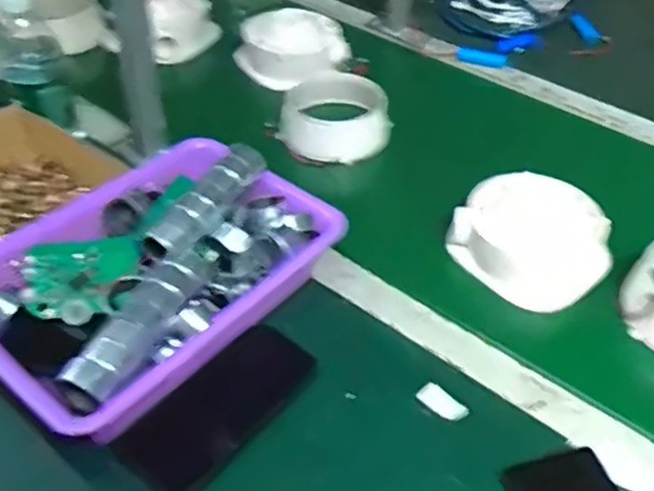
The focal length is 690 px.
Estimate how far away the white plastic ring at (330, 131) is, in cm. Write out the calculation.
Opposite edges: (279, 123), (392, 124)
Real size ≈ 14.1 cm
Size in pixels = √((392 - 279)² + (124 - 123)²) = 113 px
Distance from the camera = focal length × real size / size in pixels = 690 × 14.1 / 113 = 86.1 cm
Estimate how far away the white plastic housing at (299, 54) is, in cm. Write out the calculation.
Opposite edges: (232, 54), (351, 54)
Real size ≈ 15.6 cm
Size in pixels = 351 - 232 = 119 px
Distance from the camera = focal length × real size / size in pixels = 690 × 15.6 / 119 = 90.5 cm
